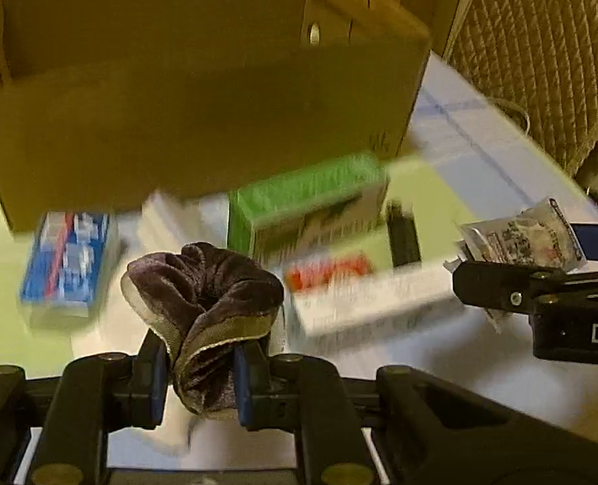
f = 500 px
Is it the case that point x=467, y=356 is closer to the camera than point x=155, y=387? Answer yes or no.
no
Find the distance between point x=384, y=337 and the camera. (Unit: centimetres) A rough figure will do.
32 centimetres
How far from point x=395, y=396 is point x=489, y=260? (Unit: centimetres) A rough figure will do.
13 centimetres
Let me know the depth of point x=395, y=396. (Unit: centimetres) A rough figure will do.
9 centimetres
What depth would a depth sensor at the camera report for point x=340, y=442? (Unit: centimetres) A rough figure will do.
7 centimetres
i need the depth for point x=211, y=484
(Unit: centimetres) A rough figure will do.
6 centimetres
